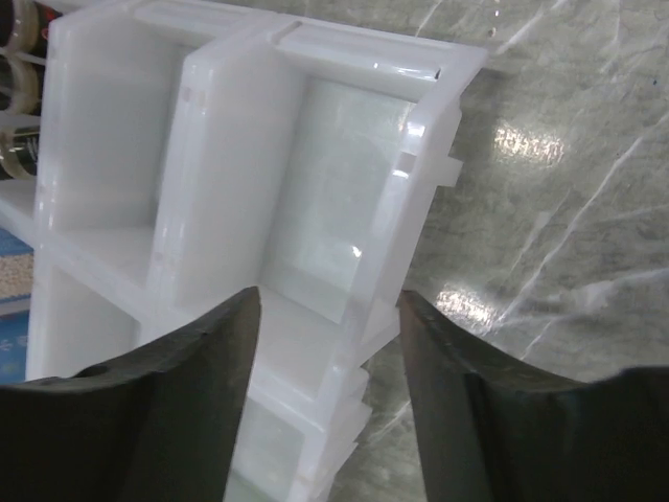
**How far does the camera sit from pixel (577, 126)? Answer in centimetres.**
19.5 centimetres

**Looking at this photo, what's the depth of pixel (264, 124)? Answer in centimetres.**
23.4 centimetres

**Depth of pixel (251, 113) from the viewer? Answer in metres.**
0.220 metres

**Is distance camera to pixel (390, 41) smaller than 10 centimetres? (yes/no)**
no

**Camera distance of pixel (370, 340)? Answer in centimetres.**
19.2 centimetres

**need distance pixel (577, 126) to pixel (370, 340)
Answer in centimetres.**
14.2 centimetres

